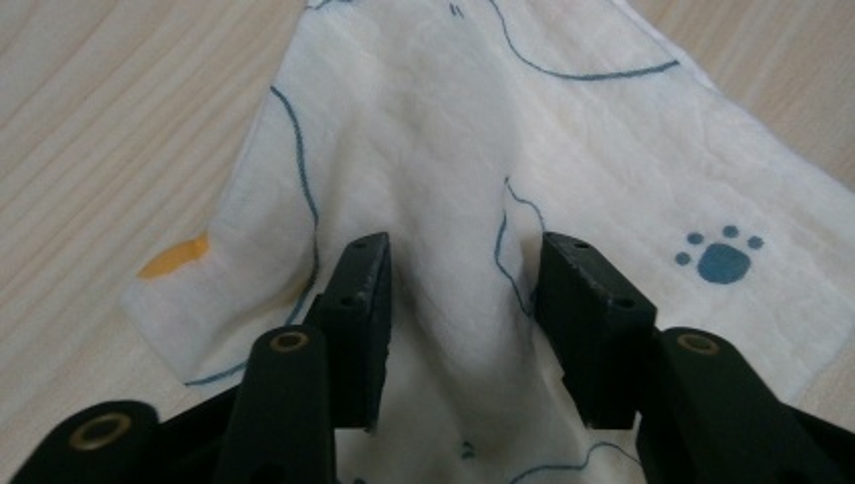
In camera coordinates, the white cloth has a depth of 4.4 inches.
